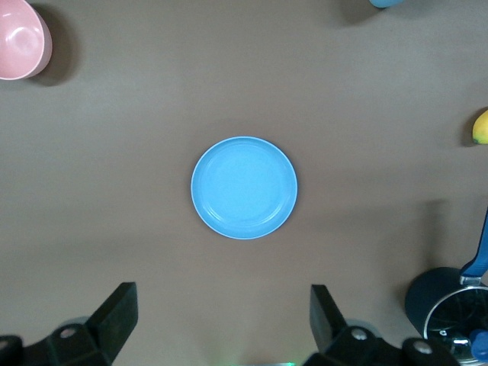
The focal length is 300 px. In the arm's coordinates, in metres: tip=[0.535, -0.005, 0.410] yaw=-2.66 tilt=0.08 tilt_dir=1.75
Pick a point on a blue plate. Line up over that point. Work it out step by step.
Blue plate: pixel (245, 188)
Where the gripper would land: (243, 174)
Error right in the image ≈ 0.004 m
Error up in the image ≈ -0.028 m
Image right, in the arm's axes = (cos(yaw), sin(yaw)) = (cos(-2.66), sin(-2.66)) = (-0.886, -0.463)
Image up, in the arm's axes = (-sin(yaw), cos(yaw)) = (0.463, -0.886)
Move = error right × image right + error up × image up = 0.004 × (-0.886, -0.463) + (-0.028) × (0.463, -0.886) = (-0.017, 0.023) m
Goal = tip + move = (0.535, -0.005) + (-0.017, 0.023) = (0.518, 0.018) m
Distance to move = √((-0.017)² + 0.023²) = 0.029 m
Lined up already (within 0.02 m)? 0.029 ≥ 0.02, so no
